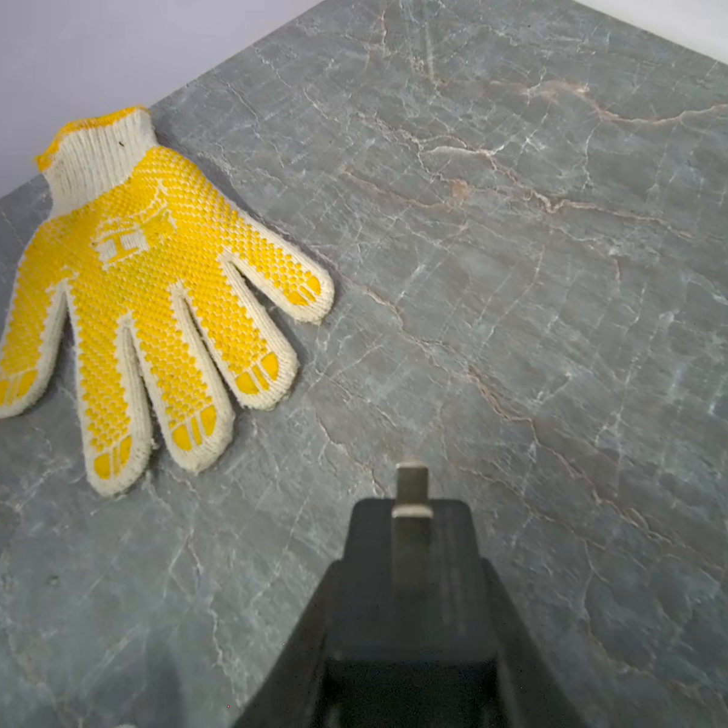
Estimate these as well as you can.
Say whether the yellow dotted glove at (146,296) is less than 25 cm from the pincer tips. yes
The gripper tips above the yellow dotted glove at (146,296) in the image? no
